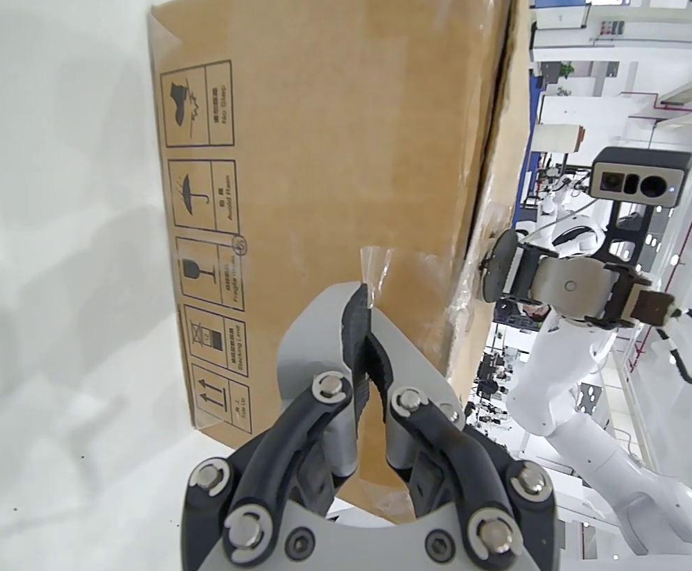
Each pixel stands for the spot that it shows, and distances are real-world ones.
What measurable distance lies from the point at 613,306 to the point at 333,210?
230 millimetres

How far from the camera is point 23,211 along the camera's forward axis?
13.3cm

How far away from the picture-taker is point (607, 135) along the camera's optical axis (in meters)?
6.158

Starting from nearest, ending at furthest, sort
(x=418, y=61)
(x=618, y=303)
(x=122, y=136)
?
(x=418, y=61)
(x=122, y=136)
(x=618, y=303)

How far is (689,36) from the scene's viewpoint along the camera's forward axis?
13.446ft

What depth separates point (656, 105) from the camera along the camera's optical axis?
5704mm

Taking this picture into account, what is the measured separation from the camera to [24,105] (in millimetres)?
127

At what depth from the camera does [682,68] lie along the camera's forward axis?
516.2cm

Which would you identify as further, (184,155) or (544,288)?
(544,288)

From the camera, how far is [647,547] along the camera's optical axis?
39.8 cm

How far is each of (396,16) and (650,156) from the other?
257 millimetres

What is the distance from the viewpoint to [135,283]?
17.7 centimetres

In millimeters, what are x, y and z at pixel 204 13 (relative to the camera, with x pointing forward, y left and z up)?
(143, 59, 113)

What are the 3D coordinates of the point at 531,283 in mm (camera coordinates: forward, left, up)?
(275, -159, 2)

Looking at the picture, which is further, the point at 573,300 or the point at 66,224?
the point at 573,300

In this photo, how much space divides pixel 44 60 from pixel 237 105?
7.5 centimetres

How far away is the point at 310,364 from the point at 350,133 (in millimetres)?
84

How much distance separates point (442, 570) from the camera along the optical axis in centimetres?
5.1

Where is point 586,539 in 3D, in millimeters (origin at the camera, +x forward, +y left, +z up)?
(4661, -3948, -4145)

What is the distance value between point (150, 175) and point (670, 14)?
715.5cm

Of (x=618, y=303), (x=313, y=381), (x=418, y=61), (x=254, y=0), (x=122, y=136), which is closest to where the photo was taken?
(x=313, y=381)

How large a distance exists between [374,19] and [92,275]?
160mm

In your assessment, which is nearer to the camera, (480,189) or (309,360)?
(309,360)
